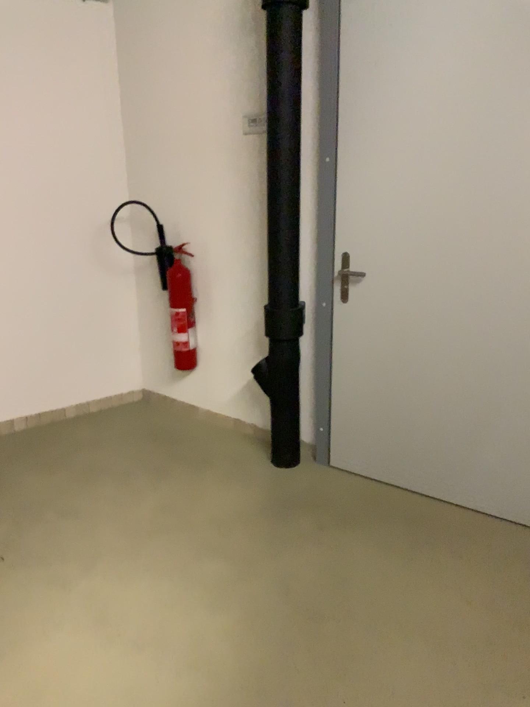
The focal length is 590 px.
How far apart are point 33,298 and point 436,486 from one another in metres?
2.39

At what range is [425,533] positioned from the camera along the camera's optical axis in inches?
96.6

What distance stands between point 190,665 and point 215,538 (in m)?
0.65

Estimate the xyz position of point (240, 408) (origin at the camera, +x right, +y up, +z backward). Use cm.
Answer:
(-14, -36, -341)

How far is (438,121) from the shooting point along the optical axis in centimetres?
228

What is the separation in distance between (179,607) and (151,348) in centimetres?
200

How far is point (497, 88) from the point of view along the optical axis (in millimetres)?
2143

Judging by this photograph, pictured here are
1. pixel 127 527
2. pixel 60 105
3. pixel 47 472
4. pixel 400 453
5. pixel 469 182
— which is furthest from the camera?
pixel 60 105

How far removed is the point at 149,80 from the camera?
128 inches

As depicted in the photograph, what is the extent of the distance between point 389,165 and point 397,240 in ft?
1.01

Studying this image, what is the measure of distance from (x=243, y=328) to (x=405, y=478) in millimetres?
1160

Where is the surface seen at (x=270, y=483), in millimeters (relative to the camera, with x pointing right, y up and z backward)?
(32, -668, -2873)

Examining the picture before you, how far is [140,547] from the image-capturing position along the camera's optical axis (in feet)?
7.87

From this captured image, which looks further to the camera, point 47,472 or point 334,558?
point 47,472

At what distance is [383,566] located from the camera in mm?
2264

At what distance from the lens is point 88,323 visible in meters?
3.64

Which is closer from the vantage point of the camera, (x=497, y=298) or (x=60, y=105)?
(x=497, y=298)

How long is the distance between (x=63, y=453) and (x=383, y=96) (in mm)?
2371

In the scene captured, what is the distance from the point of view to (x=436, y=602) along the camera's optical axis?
2.08m

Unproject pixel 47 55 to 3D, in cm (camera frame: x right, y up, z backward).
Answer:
(-116, 155, -315)

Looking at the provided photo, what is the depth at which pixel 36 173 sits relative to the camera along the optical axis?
3.25m

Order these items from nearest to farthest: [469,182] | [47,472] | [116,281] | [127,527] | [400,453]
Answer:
[469,182] → [127,527] → [400,453] → [47,472] → [116,281]

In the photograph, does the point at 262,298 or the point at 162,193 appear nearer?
the point at 262,298
